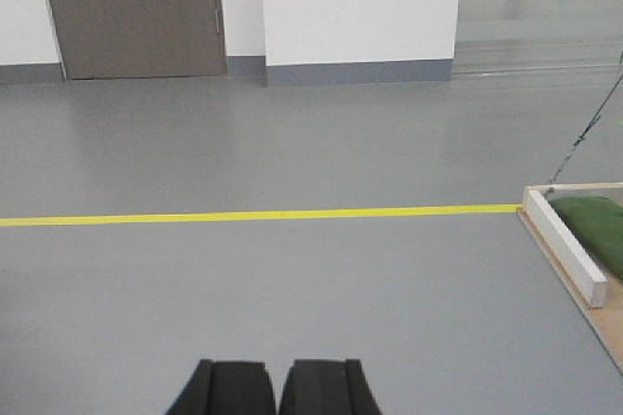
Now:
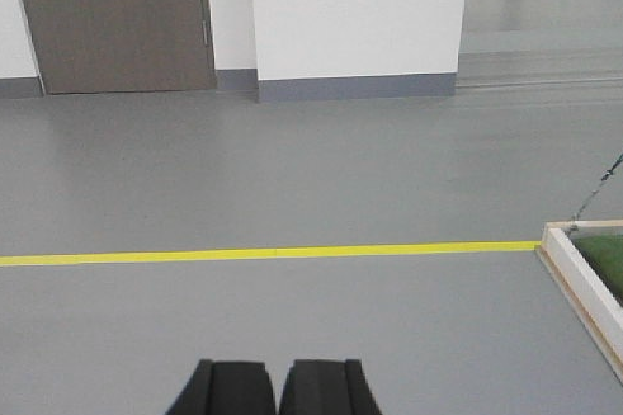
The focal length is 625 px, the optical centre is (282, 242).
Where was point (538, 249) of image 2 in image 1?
[519, 210]
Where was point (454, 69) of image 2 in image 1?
[451, 55]
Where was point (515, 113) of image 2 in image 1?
[507, 96]
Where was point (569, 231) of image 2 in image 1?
[546, 193]
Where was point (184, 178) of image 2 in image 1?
[199, 152]
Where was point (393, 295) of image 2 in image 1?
[388, 248]
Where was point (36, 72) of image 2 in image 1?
[58, 59]
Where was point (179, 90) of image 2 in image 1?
[192, 76]
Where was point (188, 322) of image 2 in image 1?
[206, 270]
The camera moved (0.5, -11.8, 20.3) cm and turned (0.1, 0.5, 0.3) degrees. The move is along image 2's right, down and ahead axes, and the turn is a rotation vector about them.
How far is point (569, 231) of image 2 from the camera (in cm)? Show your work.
Same point in image 1: (546, 193)
Lens distortion: small
Without the rotation = (546, 193) rotated by (-0.1, -0.5, -0.3) degrees = (539, 193)
Disparity in y = 193 − 231 = -38 px
Pixels from centre = 193 − 242 = -49 px
Depth = (focal length × move down − pixels from centre × move ahead) / disparity = (625 × (-11.8) − (-49) × 20.3) / (-38) = (-7375 − (-994.7)) / (-38) = -6380.3 / (-38) = 167.9 cm
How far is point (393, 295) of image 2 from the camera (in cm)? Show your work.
Same point in image 1: (388, 248)
Lens distortion: small
Without the rotation = (388, 248) rotated by (-0.1, -0.5, -0.3) degrees = (382, 249)
Disparity in y = 249 − 295 = -46 px
Pixels from centre = 249 − 242 = 7 px
Depth = (focal length × move down − pixels from centre × move ahead) / disparity = (625 × (-11.8) − 7 × 20.3) / (-46) = (-7375 − 142.1) / (-46) = -7517.1 / (-46) = 163.4 cm
